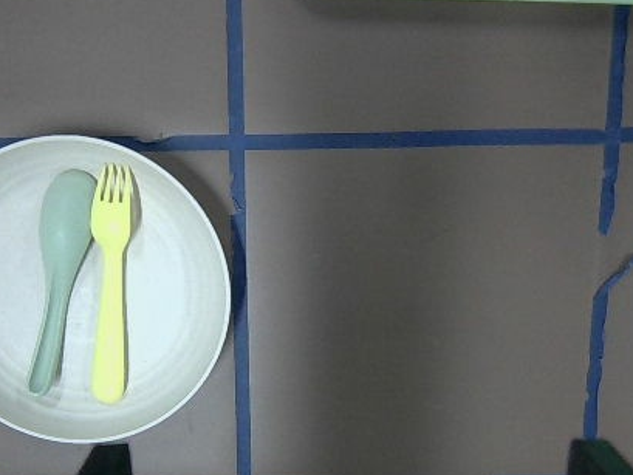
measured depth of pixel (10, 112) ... 46.6 centimetres
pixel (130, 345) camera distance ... 48.4 centimetres
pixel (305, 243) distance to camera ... 48.0 centimetres
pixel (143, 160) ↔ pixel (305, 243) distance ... 11.7 centimetres
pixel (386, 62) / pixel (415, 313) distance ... 16.4 centimetres
